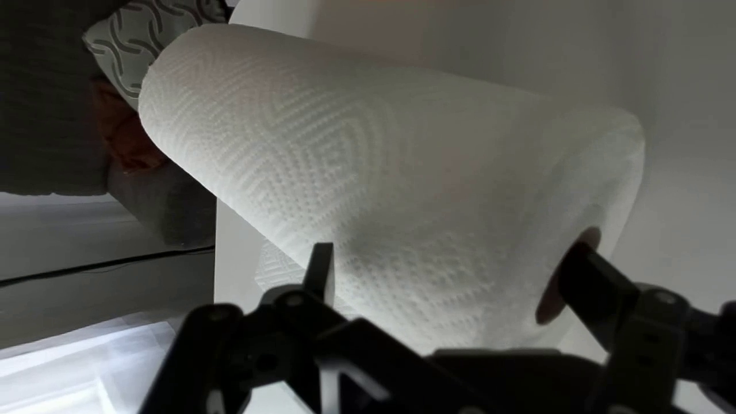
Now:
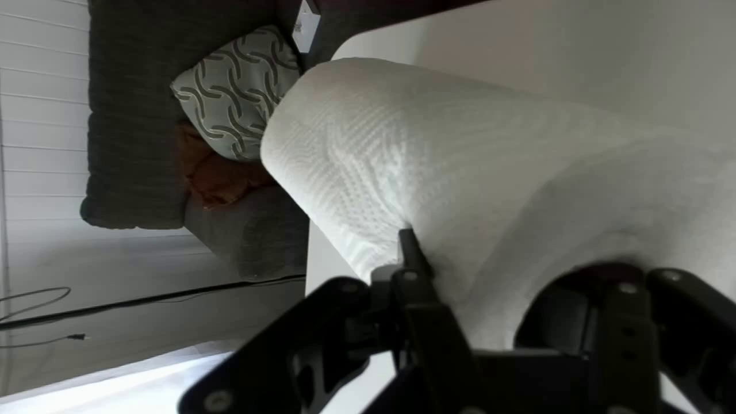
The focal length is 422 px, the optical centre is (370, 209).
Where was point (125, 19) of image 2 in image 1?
out of view
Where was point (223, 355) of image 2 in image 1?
[151, 325]
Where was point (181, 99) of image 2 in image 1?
[96, 52]
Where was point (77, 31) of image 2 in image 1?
out of view
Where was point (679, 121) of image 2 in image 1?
[531, 87]
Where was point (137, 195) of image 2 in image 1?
[50, 159]
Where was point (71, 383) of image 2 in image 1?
out of view
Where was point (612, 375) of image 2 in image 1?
on the gripper
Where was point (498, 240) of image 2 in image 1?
moved
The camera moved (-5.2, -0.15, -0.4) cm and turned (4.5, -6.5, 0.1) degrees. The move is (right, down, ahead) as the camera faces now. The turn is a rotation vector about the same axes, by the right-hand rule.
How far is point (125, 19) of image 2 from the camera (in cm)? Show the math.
Same point in image 1: out of view, so can't triangulate
Depth ~ 135.8 cm
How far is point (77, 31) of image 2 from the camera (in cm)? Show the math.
Same point in image 1: out of view, so can't triangulate
Depth ~ 144.6 cm
